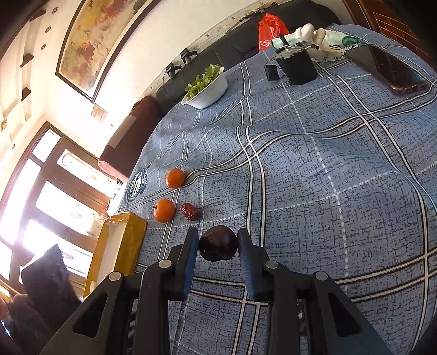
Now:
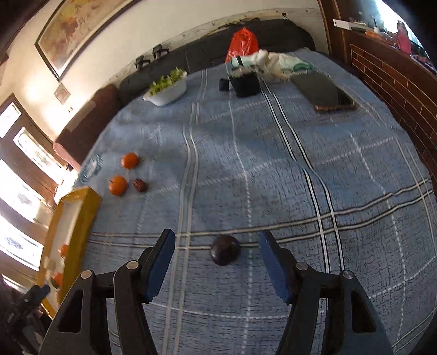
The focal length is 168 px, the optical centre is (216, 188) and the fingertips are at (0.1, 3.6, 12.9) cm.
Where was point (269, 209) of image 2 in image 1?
[372, 248]
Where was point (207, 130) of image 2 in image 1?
[268, 131]
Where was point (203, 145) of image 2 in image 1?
[268, 153]
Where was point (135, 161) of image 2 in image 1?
[182, 178]
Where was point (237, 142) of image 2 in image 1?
[319, 147]
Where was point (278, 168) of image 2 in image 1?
[384, 186]
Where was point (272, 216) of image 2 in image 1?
[376, 259]
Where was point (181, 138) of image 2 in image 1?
[235, 144]
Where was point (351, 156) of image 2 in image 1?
out of view
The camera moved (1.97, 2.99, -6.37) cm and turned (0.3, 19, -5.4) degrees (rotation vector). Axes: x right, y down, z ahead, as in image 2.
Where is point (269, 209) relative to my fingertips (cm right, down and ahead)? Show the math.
Match in image 1: (372, 248)
Lens distortion: too large to triangulate
Depth by eye ≈ 16.7 cm
Right of the camera ≈ 5.6 cm
Down from the camera ≈ 2.1 cm
From the fingertips = (right, down, depth) − fingertips = (5.6, 2.1, 16.7) − (0.1, 3.6, 12.9) = (5.5, -1.5, 3.8) cm
Between the fingers? no
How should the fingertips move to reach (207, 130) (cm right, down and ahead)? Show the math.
Match in image 1: (268, 131)
Lens distortion: too large to triangulate
Depth by eye ≈ 24.4 cm
Right of the camera ≈ -1.3 cm
Down from the camera ≈ -8.8 cm
From the fingertips = (right, down, depth) − fingertips = (-1.3, -8.8, 24.4) − (0.1, 3.6, 12.9) = (-1.4, -12.4, 11.5) cm
Between the fingers? no
